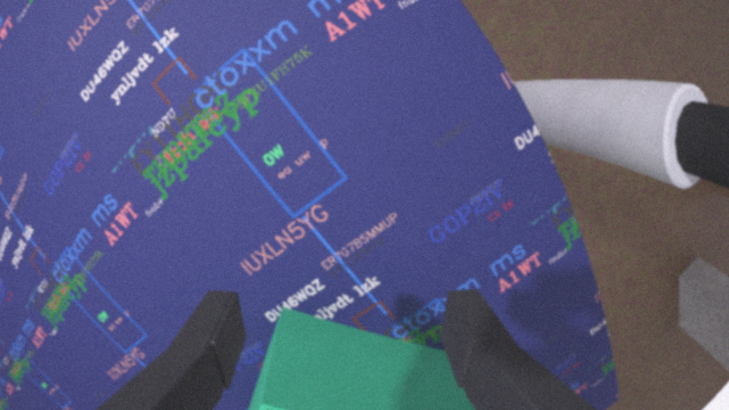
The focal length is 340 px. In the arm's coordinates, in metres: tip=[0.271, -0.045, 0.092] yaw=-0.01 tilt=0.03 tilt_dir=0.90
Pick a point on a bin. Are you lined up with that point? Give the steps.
Bin: pixel (363, 398)
Spot straight below the gripper: (339, 206)
Gap right in the image ≈ 0.012 m
Gap up in the image ≈ -0.092 m
Image right, in the arm's axes = (cos(yaw), sin(yaw)) = (cos(-0.01), sin(-0.01)) = (1.000, -0.010)
Image up, in the arm's axes = (-sin(yaw), cos(yaw)) = (0.010, 1.000)
Move = gap right × image right + gap up × image up = 0.012 × (1.000, -0.010) + (-0.092) × (0.010, 1.000) = (0.011, -0.092) m
New position = tip + move = (0.271, -0.045) + (0.011, -0.092) = (0.282, -0.137) m
Length of the move = √(0.011² + (-0.092)²) = 0.093 m
Lined up (within 0.02 m)? 0.093 ≥ 0.02, so no
